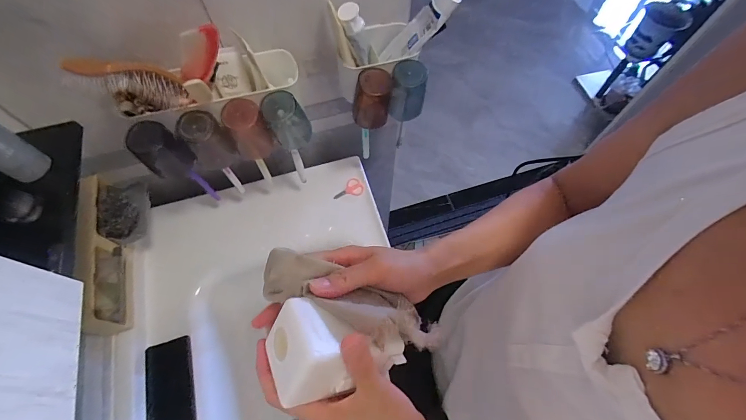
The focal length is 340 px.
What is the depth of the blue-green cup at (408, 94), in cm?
56.1
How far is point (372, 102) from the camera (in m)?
0.522
